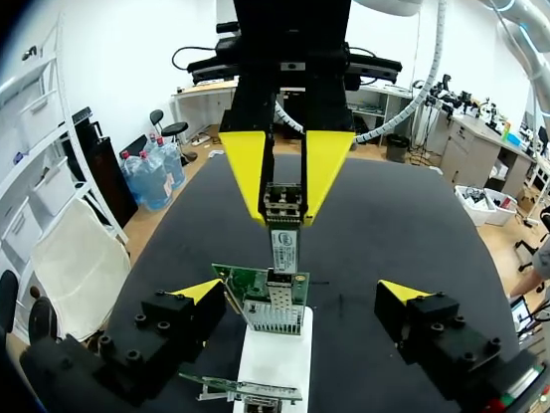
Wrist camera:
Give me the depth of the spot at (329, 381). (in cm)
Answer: 17.0 cm
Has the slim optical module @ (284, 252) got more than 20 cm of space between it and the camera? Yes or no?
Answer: no
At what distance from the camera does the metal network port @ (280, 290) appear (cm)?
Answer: 12.7 cm
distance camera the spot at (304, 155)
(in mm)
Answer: 110 mm
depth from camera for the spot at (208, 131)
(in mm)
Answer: 2919 mm
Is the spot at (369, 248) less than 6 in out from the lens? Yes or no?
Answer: no
